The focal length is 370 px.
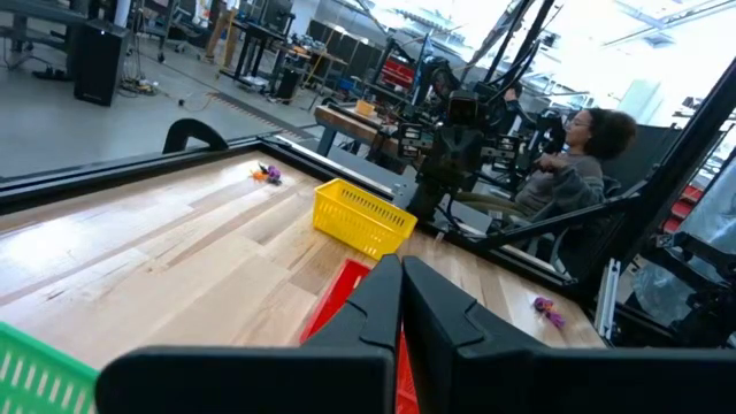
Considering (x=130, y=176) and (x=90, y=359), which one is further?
(x=130, y=176)

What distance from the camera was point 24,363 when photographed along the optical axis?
18.2 cm

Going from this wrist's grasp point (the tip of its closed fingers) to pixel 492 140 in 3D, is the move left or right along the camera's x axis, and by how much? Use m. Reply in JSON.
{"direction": "right", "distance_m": 0.184}

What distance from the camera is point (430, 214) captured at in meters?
0.759

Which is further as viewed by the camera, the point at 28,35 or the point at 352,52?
the point at 352,52

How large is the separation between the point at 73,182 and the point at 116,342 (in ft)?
0.707

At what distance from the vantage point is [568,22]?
408.3cm

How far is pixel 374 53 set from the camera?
4.444 m

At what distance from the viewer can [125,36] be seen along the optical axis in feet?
9.753

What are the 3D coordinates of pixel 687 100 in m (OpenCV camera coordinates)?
(3.416, -1.181, 3.970)

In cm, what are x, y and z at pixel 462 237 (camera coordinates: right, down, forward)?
(18.7, 5.5, 75.2)

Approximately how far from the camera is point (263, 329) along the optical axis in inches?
13.20

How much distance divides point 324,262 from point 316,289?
6.5 cm

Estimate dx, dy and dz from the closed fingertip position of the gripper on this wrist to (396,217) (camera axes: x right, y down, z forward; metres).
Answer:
(0.033, -0.006, 0.512)

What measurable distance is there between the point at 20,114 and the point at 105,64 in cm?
80.1

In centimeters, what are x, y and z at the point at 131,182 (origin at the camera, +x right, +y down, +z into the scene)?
(-29.9, -3.5, 46.2)

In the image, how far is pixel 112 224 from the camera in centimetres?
37.4

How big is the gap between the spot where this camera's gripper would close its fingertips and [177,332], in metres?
0.257

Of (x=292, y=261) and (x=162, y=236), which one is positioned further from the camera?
(x=292, y=261)

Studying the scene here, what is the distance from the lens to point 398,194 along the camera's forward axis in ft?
2.674

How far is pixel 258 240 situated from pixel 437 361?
42.3 cm

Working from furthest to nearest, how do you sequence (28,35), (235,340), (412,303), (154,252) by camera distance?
(28,35) > (154,252) > (235,340) > (412,303)

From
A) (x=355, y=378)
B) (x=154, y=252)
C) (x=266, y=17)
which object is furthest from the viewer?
(x=266, y=17)

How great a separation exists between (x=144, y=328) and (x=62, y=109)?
3.194 m

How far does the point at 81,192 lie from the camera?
0.397m

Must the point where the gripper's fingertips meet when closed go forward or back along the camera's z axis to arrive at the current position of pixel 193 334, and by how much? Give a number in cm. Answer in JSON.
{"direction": "forward", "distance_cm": 18.8}

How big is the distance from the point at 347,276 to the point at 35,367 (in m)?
0.243
